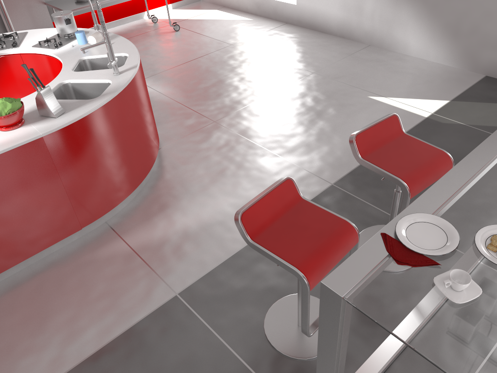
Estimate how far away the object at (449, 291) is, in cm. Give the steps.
Edges: (447, 271), (472, 300)
Actual span ~ 12.2 cm
Span in pixels = sqrt((472 - 447)**2 + (300 - 271)**2) = 38 px
Focal length ~ 430 px
Distance = focal length * actual span / span in pixels = 430 * 12.2 / 38 = 138.1 cm
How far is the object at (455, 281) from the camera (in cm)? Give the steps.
Edges: (443, 280), (471, 280)
Actual span ~ 8.7 cm
Span in pixels = 471 - 443 = 28 px
Distance = focal length * actual span / span in pixels = 430 * 8.7 / 28 = 133.6 cm
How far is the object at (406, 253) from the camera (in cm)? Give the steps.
Edges: (381, 233), (438, 265)
Actual span ~ 22.6 cm
Span in pixels = sqrt((438 - 381)**2 + (265 - 233)**2) = 65 px
Distance = focal length * actual span / span in pixels = 430 * 22.6 / 65 = 149.5 cm
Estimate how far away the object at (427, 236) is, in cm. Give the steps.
Edges: (396, 225), (458, 243)
Actual span ~ 23.4 cm
Span in pixels = sqrt((458 - 396)**2 + (243 - 225)**2) = 65 px
Distance = focal length * actual span / span in pixels = 430 * 23.4 / 65 = 154.8 cm
